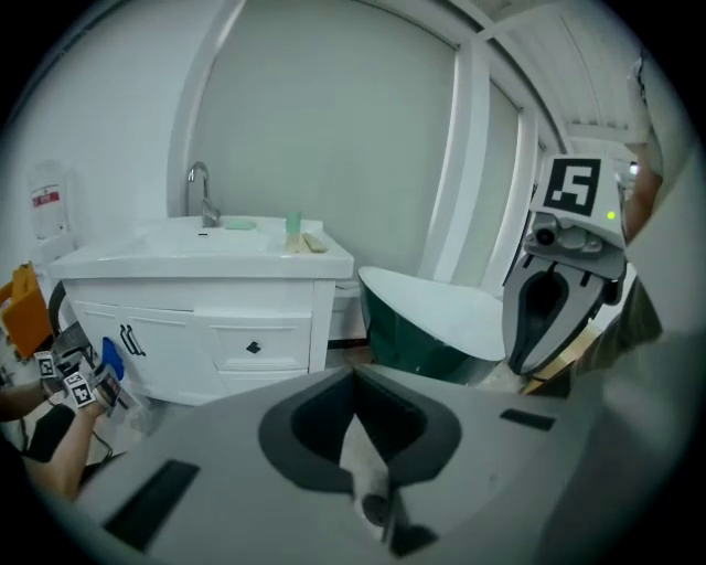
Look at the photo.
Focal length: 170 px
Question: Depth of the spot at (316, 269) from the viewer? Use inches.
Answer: 14.1 inches

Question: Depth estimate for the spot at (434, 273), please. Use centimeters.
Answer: 115.1 centimeters

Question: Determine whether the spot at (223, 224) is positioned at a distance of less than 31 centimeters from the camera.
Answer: no

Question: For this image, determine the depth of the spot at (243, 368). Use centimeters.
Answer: 42.5 centimeters

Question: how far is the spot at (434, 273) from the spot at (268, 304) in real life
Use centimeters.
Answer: 112.4 centimeters

